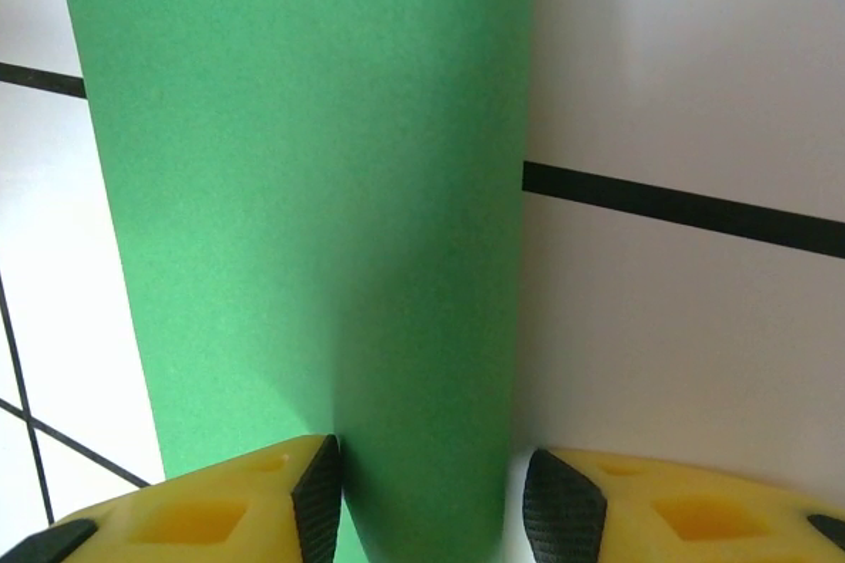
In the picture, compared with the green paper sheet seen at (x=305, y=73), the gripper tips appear lower.
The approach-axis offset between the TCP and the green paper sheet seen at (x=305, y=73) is 1.0 cm.
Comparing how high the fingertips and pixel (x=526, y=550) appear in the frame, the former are higher.
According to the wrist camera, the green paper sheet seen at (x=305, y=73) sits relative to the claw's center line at 6.0 cm up.
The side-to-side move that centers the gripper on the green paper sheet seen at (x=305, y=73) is 2.0 cm to the left.
